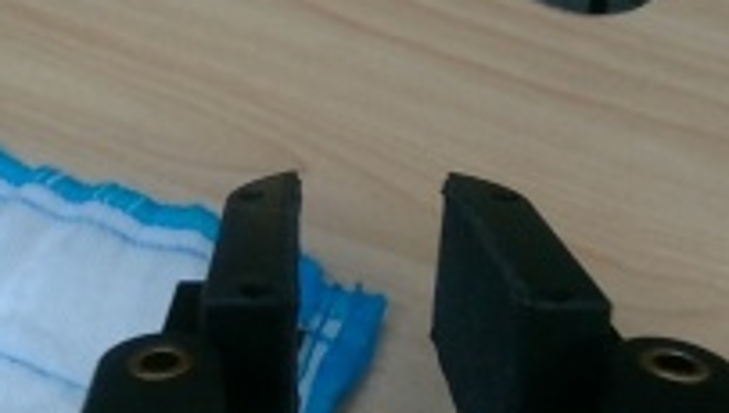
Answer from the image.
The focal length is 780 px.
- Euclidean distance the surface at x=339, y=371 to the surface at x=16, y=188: 82 mm.
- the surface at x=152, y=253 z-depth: 162 mm.
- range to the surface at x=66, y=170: 180 mm.
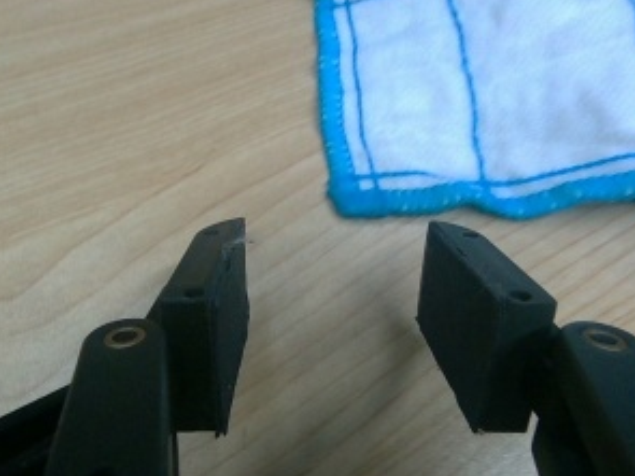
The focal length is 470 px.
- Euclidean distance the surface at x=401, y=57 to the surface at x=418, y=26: 12 mm.
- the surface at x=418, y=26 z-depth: 151 mm.
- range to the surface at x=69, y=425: 51 mm.
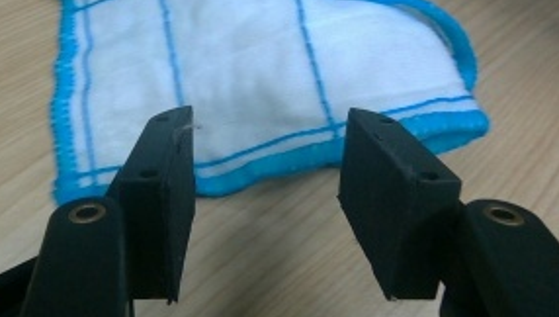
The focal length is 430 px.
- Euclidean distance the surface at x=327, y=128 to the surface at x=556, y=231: 80 mm.
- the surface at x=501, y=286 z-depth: 59 mm.
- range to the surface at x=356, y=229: 95 mm.
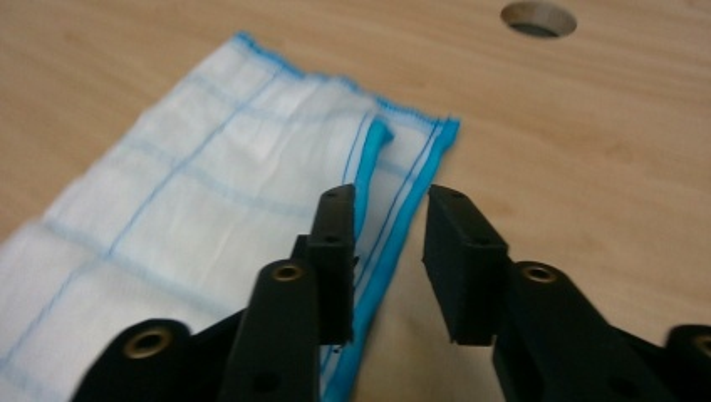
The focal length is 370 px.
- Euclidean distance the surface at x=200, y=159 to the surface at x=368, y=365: 125 mm.
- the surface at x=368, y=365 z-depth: 125 mm.
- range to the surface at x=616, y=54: 224 mm.
